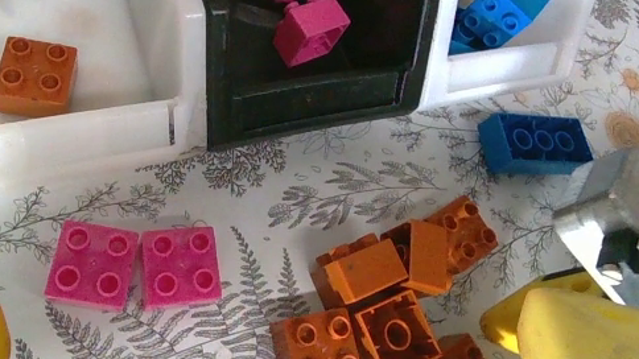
**To keep the blue brick at column 522, row 144 in view, which half of the photo should you cover, the right or left? Format: JSON**
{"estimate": "left"}

**If a cursor that belongs on the pink brick at column 91, row 271 sat on the orange brick at column 317, row 355 instead, which way would it be off, right or left? Format: JSON**
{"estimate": "right"}

**Once the picture is rotated 180 degrees, which would have the larger top-origin y pixel value, the blue brick at column 522, row 144 or the orange lego at column 34, row 78? Format: JSON**
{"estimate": "the orange lego"}

**A lid slides in horizontally and hides the pink brick at column 91, row 271 only after hiding the blue brick at column 522, row 144. From which side of the image does it enter: right or left? Format: JSON**
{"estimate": "right"}

**If the orange lego at column 34, row 78 should be pushed toward the orange brick at column 317, row 355, do the fingers go on its left or right side in the camera image? Format: JSON**
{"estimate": "left"}

**Of the two sideways gaps around the orange lego at column 34, row 78, is the gap to the left border the smaller one? Format: JSON**
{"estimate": "yes"}

